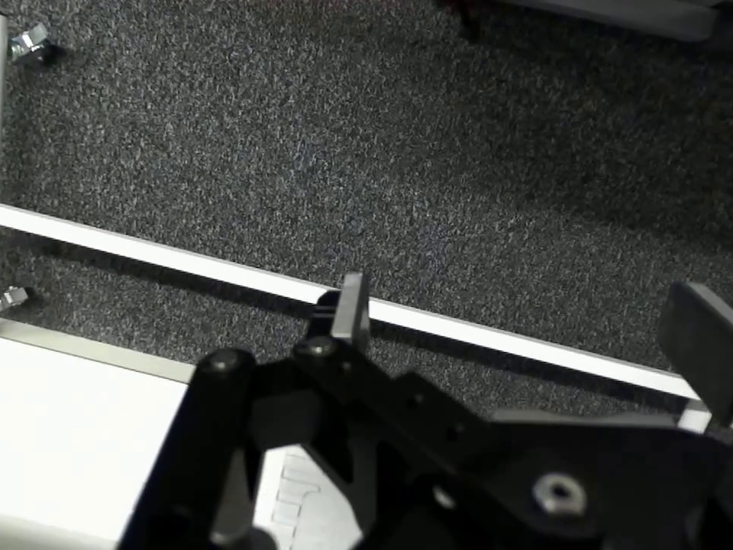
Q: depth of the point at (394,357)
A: 100.5 cm
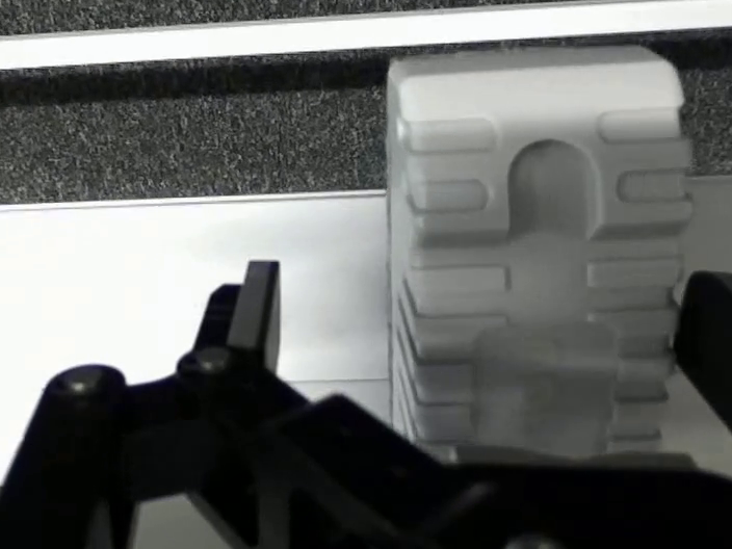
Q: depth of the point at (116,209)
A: 22.1 cm
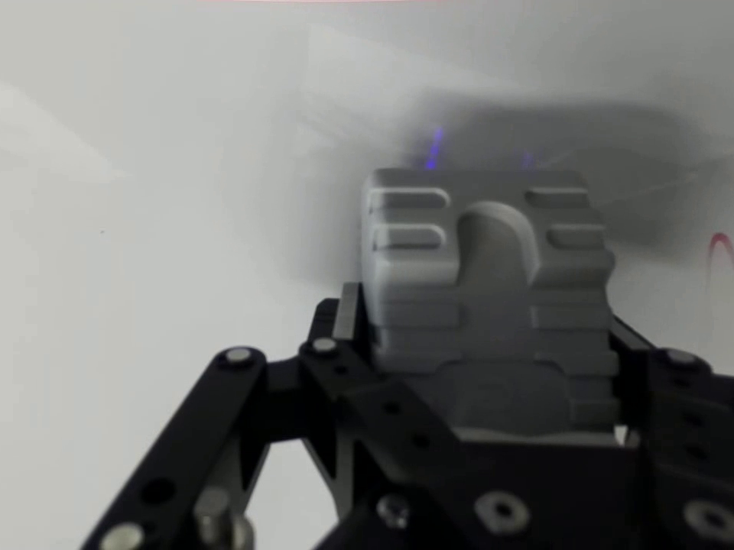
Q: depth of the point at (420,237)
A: 13.2 cm
